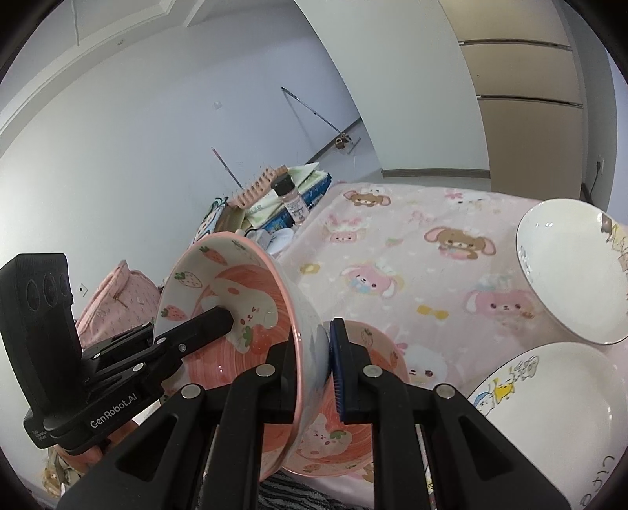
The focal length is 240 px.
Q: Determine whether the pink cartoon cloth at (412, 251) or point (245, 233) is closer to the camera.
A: The pink cartoon cloth at (412, 251)
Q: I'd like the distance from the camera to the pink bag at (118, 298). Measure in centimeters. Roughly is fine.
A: About 36 cm
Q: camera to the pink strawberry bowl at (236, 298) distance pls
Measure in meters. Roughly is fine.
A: About 0.15 m
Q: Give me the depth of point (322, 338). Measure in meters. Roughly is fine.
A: About 0.10 m
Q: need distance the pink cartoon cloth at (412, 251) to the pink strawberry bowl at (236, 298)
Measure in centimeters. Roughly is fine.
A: About 24 cm
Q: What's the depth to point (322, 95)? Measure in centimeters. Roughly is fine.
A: About 276 cm
